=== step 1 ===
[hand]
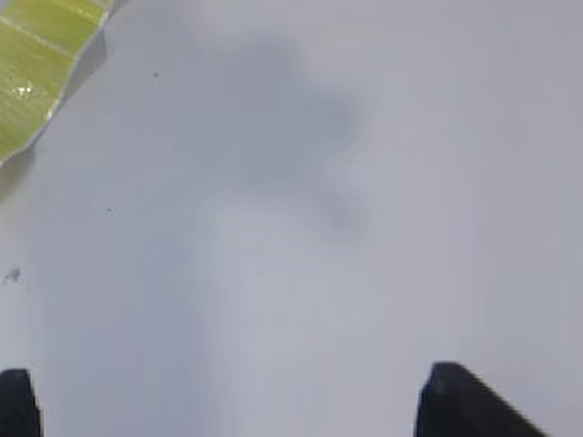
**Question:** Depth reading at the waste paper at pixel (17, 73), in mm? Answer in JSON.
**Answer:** {"value_mm": 335}

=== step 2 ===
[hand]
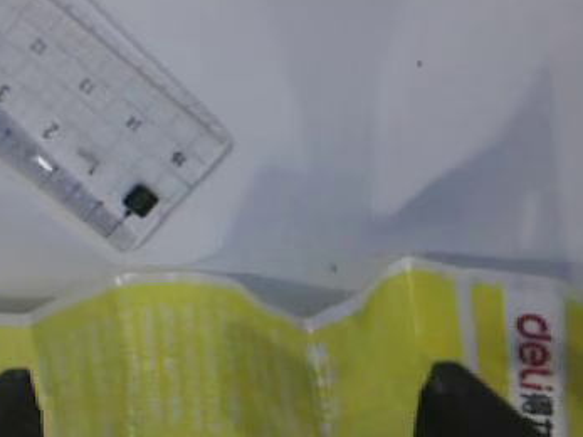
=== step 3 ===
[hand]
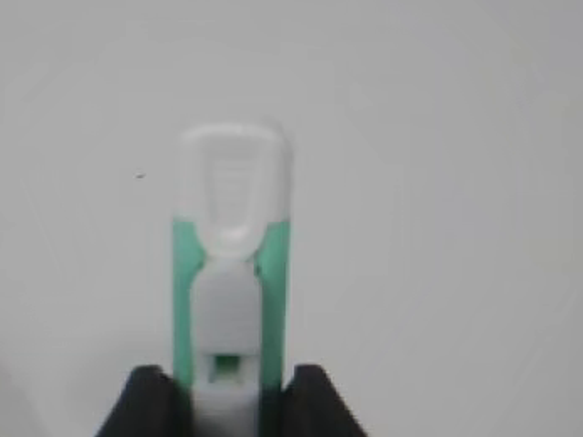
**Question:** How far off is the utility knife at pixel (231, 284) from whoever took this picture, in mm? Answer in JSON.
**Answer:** {"value_mm": 104}

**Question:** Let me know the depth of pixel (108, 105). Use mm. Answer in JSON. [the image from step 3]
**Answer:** {"value_mm": 493}

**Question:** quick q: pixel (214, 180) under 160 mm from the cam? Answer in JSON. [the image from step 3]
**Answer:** {"value": true}

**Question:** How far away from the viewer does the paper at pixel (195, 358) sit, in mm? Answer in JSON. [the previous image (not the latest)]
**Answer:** {"value_mm": 153}

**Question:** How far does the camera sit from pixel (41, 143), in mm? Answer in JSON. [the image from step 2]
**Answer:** {"value_mm": 144}

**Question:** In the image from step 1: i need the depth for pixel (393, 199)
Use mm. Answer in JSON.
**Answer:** {"value_mm": 344}

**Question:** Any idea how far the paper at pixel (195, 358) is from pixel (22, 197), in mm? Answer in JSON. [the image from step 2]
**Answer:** {"value_mm": 44}

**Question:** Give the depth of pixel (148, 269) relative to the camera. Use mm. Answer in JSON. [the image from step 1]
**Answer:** {"value_mm": 342}

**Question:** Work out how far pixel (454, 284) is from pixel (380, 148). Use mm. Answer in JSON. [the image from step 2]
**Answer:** {"value_mm": 26}

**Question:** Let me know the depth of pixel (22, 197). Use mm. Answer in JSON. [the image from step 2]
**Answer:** {"value_mm": 148}

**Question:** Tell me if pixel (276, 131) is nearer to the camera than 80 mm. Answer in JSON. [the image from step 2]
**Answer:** {"value": false}

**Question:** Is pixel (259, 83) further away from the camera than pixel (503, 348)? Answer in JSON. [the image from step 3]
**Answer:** {"value": true}

